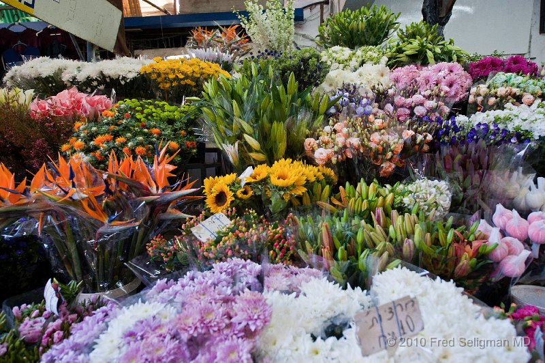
Next, the distance between the purple flower bunch at <433, 82> and the pink flower bunch at <70, 105>. Use centimeters. Reply in plain English. Answer: My estimate is 171 cm.
Next, the distance between the white flower bunch at <385, 290> and the paper tag at <387, 324>. Use centimeters. Reply in plain English. Answer: My estimate is 10 cm.
Next, the distance between the bouquet of flower at <224, 242> and point <265, 208>. Use centimeters. Reply in plain English. Answer: My estimate is 34 cm.
Next, the distance between point <371, 75> and point <197, 73>. Use centimeters. Reply in plain English. Answer: My estimate is 92 cm.
Say which is nearer to the lens: the white flower bunch at <385, 290> or the purple flower bunch at <433, 82>. Reply in plain English. Answer: Closer: the white flower bunch
